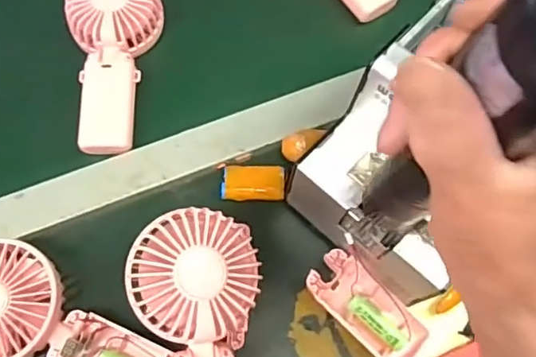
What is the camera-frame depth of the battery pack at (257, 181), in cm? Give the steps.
Opposite edges: (221, 183), (285, 185)
Real size across the line of sight ≈ 5.3 cm
Size in pixels = √((285 - 221)² + (185 - 183)²) = 64 px
Focal length ≈ 510 px
Depth = focal length × real size / size in pixels = 510 × 5.3 / 64 = 42.2 cm
